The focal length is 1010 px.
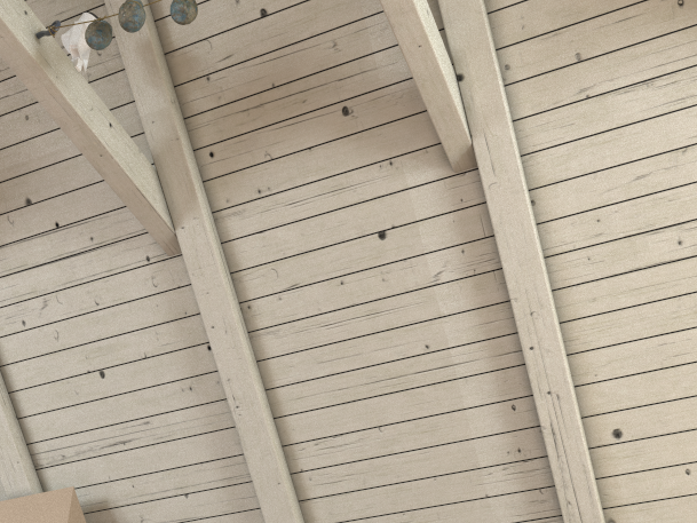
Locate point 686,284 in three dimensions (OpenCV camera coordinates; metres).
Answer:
(0.59, 0.04, 1.80)

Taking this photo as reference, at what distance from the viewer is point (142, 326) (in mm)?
2098

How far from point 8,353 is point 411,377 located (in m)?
0.90

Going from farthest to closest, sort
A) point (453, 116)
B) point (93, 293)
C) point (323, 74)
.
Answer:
point (93, 293) > point (323, 74) > point (453, 116)

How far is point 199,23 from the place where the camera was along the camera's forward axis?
198 cm

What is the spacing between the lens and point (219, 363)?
2.02 metres

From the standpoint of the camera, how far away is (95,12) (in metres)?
2.03

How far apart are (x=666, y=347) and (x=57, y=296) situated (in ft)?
4.05

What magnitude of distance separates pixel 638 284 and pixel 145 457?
1.07m

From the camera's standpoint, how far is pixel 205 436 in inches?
82.4

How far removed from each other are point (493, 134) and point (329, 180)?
0.32m

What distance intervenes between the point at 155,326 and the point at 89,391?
22 centimetres

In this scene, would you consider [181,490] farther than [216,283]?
Yes

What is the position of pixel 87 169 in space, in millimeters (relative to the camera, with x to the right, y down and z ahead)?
(-528, -182, 2084)

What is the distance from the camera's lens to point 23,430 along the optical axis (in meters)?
2.21

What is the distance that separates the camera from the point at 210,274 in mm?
1997

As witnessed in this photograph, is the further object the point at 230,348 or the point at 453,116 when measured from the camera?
the point at 230,348

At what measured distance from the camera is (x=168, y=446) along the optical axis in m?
2.12

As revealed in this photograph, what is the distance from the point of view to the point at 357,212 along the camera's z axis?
6.37 feet

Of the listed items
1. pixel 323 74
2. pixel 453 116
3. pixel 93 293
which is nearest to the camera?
pixel 453 116

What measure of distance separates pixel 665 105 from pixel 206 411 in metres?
1.05

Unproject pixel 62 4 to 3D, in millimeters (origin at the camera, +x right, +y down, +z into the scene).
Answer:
(-556, -492, 2052)
